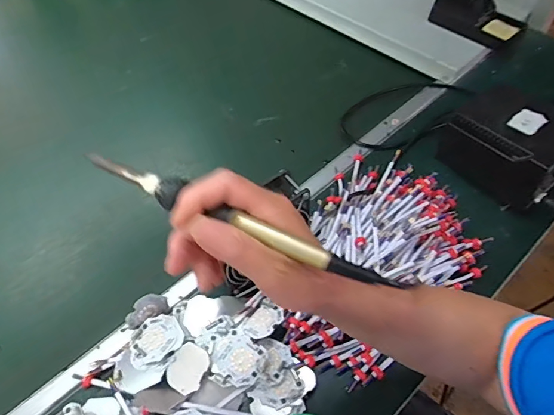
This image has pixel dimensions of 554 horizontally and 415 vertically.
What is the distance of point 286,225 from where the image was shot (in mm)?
262

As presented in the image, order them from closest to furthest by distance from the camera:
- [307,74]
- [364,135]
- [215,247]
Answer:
1. [215,247]
2. [364,135]
3. [307,74]

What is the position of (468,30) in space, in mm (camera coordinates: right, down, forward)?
(336, -310, 736)

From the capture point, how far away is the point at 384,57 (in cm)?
77.6

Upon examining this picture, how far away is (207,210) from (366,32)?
0.680 metres

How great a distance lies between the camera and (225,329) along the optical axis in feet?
1.509

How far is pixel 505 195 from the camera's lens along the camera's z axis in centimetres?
55.8

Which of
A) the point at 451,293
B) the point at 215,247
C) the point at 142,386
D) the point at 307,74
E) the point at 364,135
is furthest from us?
the point at 307,74

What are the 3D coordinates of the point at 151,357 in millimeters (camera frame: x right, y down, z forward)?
(-135, 161, 450)

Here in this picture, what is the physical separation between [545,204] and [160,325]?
1.607 feet

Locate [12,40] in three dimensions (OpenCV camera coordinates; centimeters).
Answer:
(-71.9, -45.3, 113.7)

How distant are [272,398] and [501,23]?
71.6cm

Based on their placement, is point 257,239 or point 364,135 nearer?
point 257,239

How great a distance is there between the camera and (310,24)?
2.769 ft

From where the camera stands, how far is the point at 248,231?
25.5cm

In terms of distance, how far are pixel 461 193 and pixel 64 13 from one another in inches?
56.72

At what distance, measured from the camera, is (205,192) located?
0.815 feet

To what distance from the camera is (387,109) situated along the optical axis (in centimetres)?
66.3

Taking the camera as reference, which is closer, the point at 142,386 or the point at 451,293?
the point at 451,293

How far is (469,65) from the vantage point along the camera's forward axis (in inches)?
29.60

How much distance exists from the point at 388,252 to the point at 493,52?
0.466 metres

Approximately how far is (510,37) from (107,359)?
2.485 ft

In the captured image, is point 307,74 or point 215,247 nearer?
point 215,247
